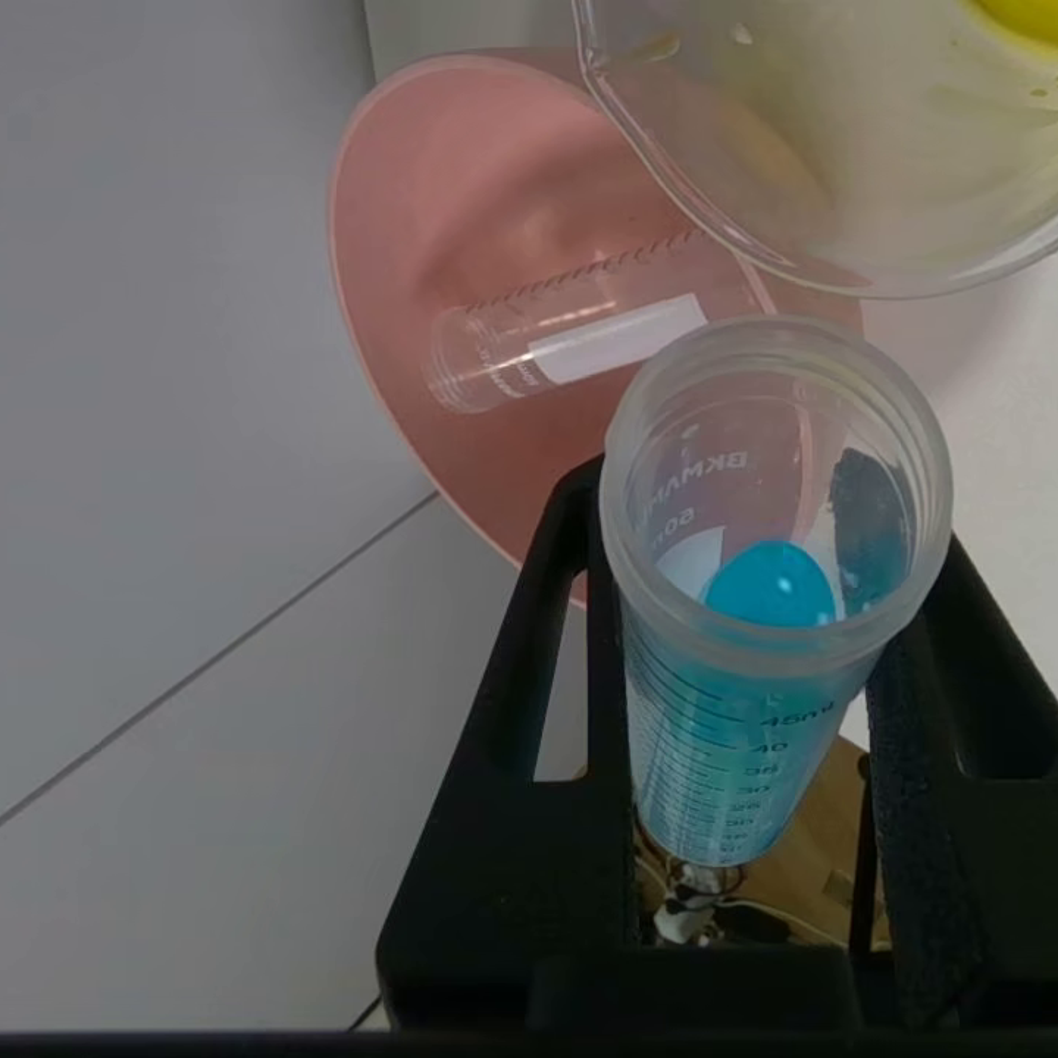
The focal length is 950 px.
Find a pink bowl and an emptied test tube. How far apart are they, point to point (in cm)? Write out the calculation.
Pink bowl: pixel (492, 181), depth ≈ 25.4 cm
Emptied test tube: pixel (597, 318), depth ≈ 24.0 cm
Offset in the image plane ≈ 4.9 cm
Depth offset = 25.4 − 24.0 = 1.4 cm
Distance = √(offset in the image plane² + depth offset²) = √(4.9² + 1.4²) = 5.1 cm
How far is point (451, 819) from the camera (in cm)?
7.6
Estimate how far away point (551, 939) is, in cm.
6.6
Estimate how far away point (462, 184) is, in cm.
25.2
